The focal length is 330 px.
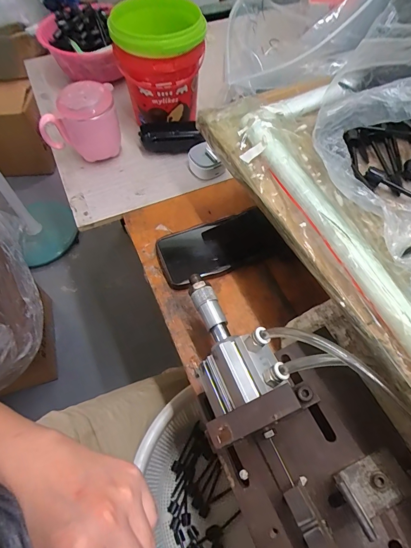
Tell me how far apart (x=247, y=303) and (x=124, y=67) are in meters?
0.416

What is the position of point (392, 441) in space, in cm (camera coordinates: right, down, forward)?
(15.2, 13.7, 26.9)

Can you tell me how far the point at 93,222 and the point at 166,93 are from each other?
0.736ft

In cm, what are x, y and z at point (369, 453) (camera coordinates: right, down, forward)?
(13.3, 14.6, 26.8)

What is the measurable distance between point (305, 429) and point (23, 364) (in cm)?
77.6

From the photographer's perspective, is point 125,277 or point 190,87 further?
point 125,277

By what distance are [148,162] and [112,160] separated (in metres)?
0.060

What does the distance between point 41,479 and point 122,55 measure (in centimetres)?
53.2

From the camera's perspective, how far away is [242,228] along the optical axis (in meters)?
0.444

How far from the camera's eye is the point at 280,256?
1.403 feet

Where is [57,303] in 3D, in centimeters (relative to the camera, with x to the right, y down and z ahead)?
(-54.5, 10.8, 121.8)

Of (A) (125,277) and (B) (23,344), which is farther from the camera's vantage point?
(A) (125,277)

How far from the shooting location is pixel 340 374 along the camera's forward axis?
297 mm

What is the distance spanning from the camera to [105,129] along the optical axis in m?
0.464

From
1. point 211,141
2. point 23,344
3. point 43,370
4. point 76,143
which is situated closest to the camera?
point 211,141

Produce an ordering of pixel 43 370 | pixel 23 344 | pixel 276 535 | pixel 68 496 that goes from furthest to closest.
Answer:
pixel 43 370
pixel 23 344
pixel 276 535
pixel 68 496

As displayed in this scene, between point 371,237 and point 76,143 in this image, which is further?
point 76,143

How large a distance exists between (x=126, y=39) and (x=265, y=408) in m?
0.480

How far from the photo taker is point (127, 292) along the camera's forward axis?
1193 mm

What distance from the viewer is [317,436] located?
0.287 m

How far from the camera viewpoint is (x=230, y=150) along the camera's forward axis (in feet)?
1.124

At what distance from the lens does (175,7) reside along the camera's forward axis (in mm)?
550

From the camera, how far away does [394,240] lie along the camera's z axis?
252 millimetres
